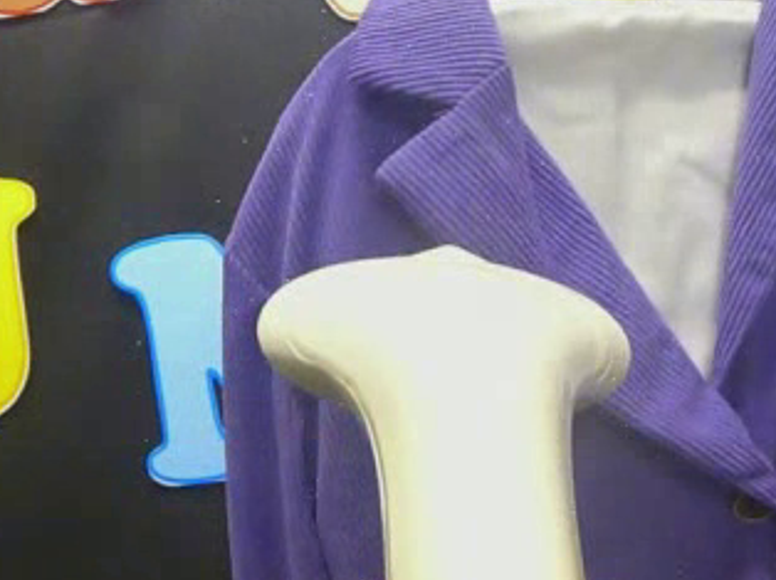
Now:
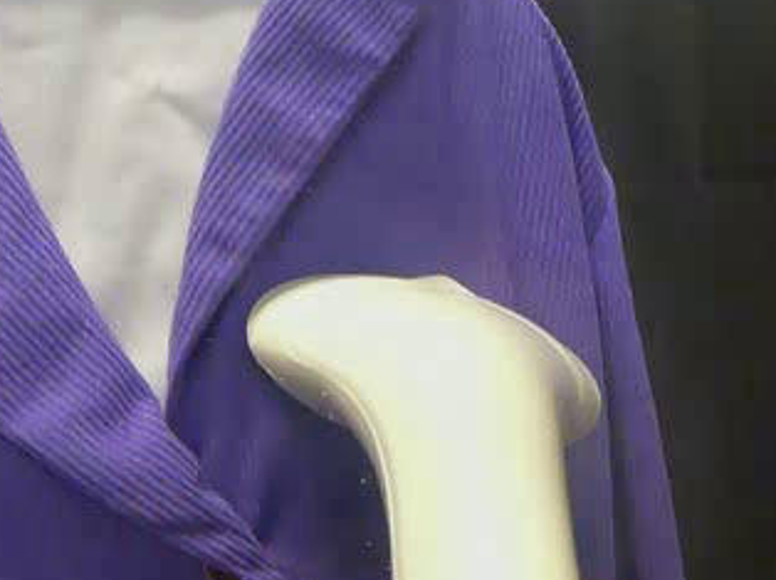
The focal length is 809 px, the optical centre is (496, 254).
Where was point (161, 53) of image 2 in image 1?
[675, 126]
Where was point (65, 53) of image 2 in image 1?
[604, 127]
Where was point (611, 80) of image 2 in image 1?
out of view
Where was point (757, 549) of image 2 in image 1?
out of view
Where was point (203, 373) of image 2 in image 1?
[751, 361]
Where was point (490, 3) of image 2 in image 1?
out of view
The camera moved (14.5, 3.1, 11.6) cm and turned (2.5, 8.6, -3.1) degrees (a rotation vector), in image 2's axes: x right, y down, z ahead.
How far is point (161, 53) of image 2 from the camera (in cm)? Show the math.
In image 1: (675, 126)
Lens distortion: too large to triangulate
Depth by eye ≈ 25.2 cm
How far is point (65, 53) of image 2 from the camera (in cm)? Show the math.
In image 1: (604, 127)
Lens distortion: too large to triangulate
Depth by eye ≈ 24.1 cm
